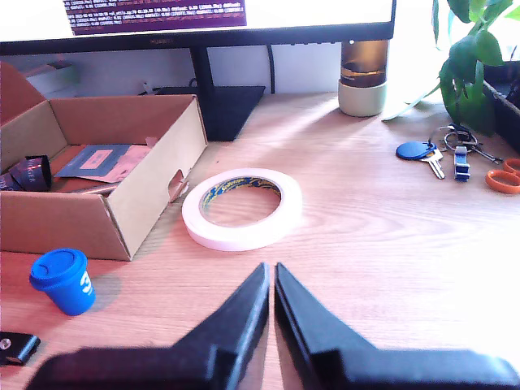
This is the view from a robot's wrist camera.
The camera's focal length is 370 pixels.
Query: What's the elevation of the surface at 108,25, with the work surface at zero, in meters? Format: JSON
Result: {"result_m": 0.136}
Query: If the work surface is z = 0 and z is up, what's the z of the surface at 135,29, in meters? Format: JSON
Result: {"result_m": 0.130}
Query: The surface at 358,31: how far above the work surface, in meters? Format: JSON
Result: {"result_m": 0.114}
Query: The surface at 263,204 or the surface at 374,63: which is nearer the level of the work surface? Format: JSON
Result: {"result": "surface at 263,204"}
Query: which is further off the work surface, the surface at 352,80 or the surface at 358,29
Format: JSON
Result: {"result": "surface at 358,29"}
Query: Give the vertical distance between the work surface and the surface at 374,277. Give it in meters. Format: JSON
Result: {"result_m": 0.000}
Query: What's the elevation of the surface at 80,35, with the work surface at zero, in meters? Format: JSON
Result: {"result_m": 0.126}
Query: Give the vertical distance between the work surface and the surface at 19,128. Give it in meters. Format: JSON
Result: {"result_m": 0.054}
